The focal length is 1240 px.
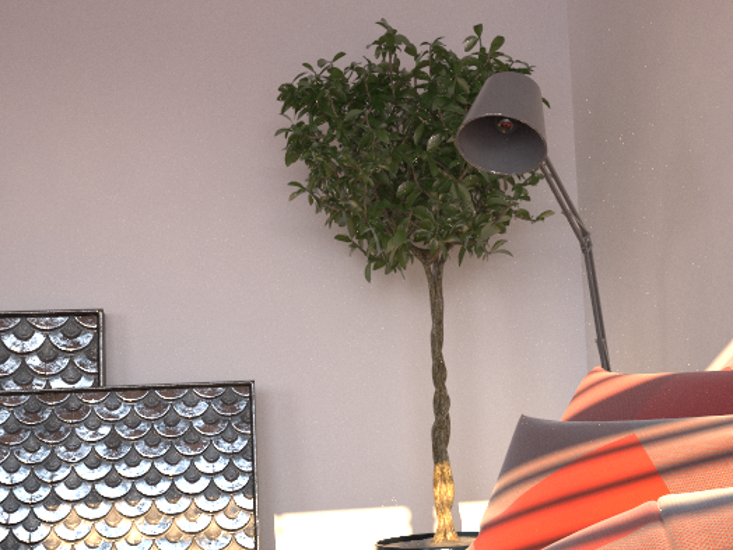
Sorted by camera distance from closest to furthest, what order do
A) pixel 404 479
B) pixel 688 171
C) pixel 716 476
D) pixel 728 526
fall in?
pixel 728 526
pixel 716 476
pixel 688 171
pixel 404 479

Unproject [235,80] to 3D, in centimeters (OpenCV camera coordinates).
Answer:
(-40, -61, 390)

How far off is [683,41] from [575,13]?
921 mm

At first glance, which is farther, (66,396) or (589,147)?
(589,147)

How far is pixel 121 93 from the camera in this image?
12.6 feet

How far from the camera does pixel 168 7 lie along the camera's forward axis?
3897 millimetres

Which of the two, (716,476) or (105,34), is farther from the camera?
(105,34)

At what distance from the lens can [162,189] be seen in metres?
3.83

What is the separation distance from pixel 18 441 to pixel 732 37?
2.19 m

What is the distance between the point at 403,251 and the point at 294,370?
621 mm

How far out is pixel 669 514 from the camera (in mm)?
1018

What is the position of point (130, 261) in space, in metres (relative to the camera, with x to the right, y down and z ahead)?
(-0.71, -0.04, 3.79)

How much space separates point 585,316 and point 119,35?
170cm

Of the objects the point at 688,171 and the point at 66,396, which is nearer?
the point at 688,171

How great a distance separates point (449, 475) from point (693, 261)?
0.92m

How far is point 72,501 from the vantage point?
350 centimetres

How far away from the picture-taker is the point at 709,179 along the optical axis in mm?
2971

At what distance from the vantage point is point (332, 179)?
3.66m

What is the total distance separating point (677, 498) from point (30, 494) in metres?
2.73

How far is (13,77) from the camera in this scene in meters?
3.81

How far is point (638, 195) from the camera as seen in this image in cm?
346

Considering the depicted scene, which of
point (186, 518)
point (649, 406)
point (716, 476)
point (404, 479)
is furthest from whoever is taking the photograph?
point (404, 479)

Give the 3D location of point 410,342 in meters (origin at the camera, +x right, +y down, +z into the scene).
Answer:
(0.14, 0.21, 3.88)
